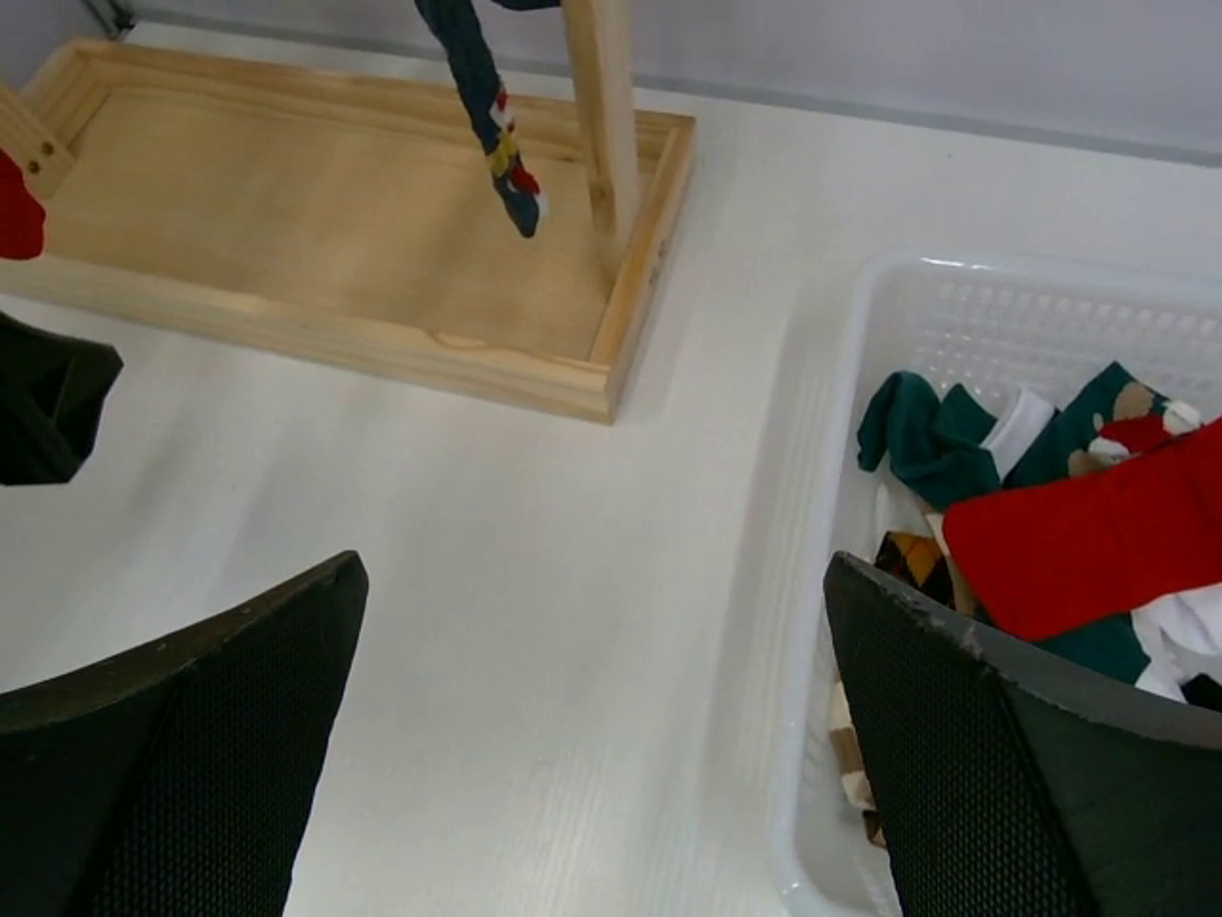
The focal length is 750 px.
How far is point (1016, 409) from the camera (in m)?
0.443
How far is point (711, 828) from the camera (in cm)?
39.8
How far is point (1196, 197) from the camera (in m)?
0.542
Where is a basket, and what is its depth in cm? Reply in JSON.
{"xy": [995, 325], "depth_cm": 43.3}
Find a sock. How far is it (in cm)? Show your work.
Pixel: (1062, 554)
Opposite edges: (1082, 478), (1124, 611)
Size in pixels = √((1124 − 1082)² + (611 − 478)²) = 139 px
Real size ≈ 7.3 cm
Distance = focal length × real size / size in pixels = 750 × 7.3 / 139 = 39.4 cm
